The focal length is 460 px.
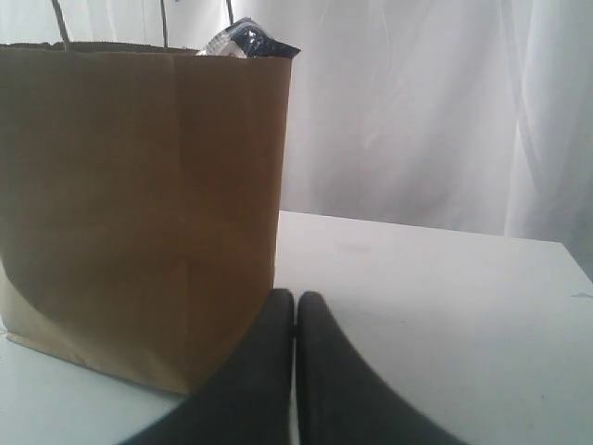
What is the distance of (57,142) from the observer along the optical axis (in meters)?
0.330

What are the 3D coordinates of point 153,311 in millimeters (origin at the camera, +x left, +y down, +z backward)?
(112, 87, -362)

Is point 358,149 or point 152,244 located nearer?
point 152,244

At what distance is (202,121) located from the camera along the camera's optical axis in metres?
0.305

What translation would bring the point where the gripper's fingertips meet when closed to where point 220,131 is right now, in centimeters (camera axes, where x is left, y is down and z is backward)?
(5.1, -8.0, -19.1)

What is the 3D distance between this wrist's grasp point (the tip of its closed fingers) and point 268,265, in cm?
27.6

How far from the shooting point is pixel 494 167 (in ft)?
2.514

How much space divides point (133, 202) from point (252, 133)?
9.9cm

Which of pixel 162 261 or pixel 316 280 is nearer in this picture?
pixel 162 261

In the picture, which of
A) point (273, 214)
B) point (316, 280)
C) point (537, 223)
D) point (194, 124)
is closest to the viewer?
point (194, 124)

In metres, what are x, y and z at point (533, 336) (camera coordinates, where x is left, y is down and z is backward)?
(-0.240, 0.136, -0.464)

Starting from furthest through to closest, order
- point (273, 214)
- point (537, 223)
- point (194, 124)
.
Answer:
1. point (537, 223)
2. point (273, 214)
3. point (194, 124)

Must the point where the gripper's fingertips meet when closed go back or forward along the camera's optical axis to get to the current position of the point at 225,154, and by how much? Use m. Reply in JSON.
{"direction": "forward", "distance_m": 0.199}

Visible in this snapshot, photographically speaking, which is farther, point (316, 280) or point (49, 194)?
point (316, 280)

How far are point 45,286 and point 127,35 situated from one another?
0.594m

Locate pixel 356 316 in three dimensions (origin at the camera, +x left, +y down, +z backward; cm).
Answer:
(-6.6, 12.3, -49.1)

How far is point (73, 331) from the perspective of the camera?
0.394 metres

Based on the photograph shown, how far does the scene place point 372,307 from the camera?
0.508m

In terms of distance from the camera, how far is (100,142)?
32.2 centimetres

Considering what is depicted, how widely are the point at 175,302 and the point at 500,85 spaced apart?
604mm

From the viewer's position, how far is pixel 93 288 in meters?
0.366

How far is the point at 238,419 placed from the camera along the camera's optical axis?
0.207 ft

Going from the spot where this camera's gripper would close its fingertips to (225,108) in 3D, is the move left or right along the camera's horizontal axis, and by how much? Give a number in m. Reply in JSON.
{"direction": "left", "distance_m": 0.046}

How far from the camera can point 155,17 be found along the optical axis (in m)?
0.809

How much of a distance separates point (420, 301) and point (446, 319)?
0.039 meters

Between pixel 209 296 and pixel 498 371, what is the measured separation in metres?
0.268

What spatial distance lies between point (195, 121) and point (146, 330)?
6.98 inches
